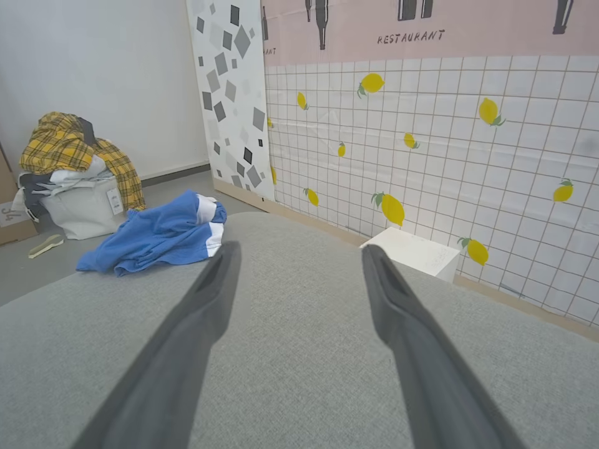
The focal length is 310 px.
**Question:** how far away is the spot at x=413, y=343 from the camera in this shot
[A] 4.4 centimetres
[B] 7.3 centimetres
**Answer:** B

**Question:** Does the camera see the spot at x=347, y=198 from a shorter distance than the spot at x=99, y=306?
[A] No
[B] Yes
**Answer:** A

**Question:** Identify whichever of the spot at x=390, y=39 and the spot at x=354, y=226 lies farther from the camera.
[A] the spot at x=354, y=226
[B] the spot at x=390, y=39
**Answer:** A

